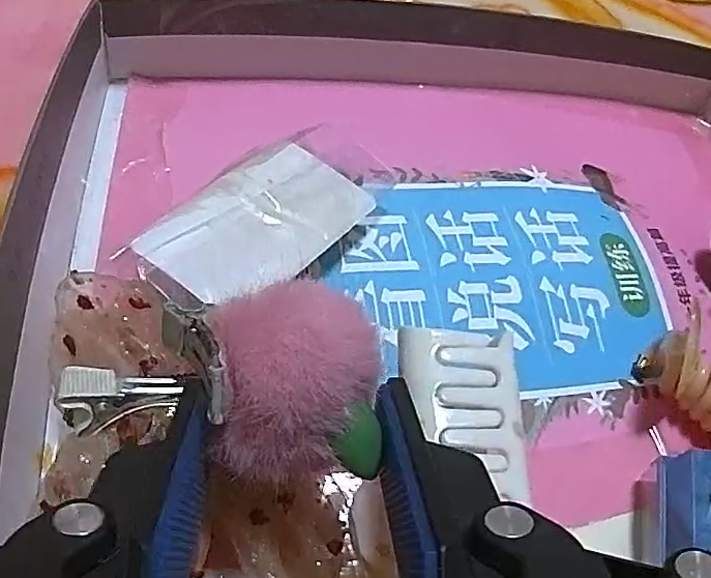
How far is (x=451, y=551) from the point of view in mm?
78

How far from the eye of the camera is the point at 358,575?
0.12m

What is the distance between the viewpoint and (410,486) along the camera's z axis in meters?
0.09

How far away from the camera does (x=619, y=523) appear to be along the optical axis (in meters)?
0.16

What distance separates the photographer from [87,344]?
0.465ft

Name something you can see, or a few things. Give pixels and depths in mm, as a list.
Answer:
- fluffy pink pom-pom hair clip (293,360): 102 mm
- white comb (464,405): 134 mm
- spotted sheer bow (293,551): 122 mm
- shallow cardboard tray (46,231): 166 mm
- blue-and-pink booklet (500,293): 197 mm

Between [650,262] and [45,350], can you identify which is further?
[650,262]

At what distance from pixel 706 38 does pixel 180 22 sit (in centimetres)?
33.5

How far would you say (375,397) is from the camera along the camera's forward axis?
0.375 ft

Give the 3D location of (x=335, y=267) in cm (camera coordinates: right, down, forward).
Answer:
(-0.6, -0.7, 19.5)

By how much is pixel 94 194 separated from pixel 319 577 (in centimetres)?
14.4

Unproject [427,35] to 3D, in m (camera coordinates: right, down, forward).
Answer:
(0.031, -0.103, 0.247)

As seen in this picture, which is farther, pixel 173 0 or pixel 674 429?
pixel 173 0

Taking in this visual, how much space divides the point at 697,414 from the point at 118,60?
245mm

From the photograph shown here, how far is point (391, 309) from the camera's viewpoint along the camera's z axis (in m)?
0.19

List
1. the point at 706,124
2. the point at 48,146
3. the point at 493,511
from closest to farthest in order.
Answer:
1. the point at 493,511
2. the point at 48,146
3. the point at 706,124

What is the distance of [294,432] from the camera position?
100 mm

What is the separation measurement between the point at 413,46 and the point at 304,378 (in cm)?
18.8
